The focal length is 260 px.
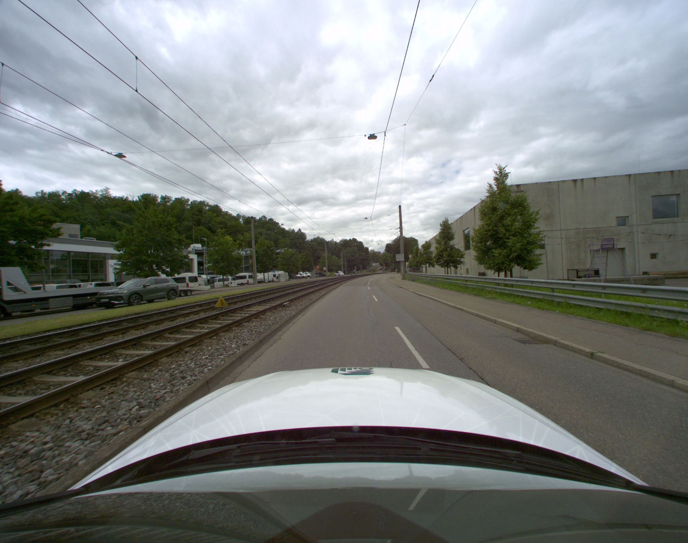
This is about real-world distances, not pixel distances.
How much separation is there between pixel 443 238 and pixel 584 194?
35.0ft

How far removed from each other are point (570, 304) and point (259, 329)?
31.7 feet

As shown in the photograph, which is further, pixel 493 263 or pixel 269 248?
pixel 269 248

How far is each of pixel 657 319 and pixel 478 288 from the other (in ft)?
29.1

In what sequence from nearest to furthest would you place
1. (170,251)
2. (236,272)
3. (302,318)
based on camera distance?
(302,318) < (170,251) < (236,272)

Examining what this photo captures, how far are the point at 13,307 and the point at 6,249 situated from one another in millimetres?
5556

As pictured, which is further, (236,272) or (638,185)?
(236,272)

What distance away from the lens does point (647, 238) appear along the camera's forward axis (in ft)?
60.1

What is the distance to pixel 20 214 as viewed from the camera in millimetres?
15446

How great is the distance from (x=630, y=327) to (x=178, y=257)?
101ft

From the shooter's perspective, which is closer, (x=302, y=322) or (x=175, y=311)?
(x=302, y=322)

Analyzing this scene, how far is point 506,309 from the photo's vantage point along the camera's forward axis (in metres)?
8.90

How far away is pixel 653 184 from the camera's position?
60.0 feet

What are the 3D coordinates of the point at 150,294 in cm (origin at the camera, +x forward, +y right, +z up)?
(1587, -1225, -147)

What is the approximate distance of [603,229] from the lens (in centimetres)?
1876

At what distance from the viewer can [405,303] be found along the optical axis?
468 inches

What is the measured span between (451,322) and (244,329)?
5.91 meters

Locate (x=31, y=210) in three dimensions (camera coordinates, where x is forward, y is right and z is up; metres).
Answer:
(17.10, -21.05, 3.89)

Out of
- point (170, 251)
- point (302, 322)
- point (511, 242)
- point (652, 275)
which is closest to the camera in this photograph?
point (302, 322)

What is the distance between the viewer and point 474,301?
11.0 m

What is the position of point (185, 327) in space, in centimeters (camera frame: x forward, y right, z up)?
(759, -482, -167)

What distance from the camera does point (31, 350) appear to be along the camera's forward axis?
537cm

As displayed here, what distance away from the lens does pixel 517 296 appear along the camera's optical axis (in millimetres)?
11420
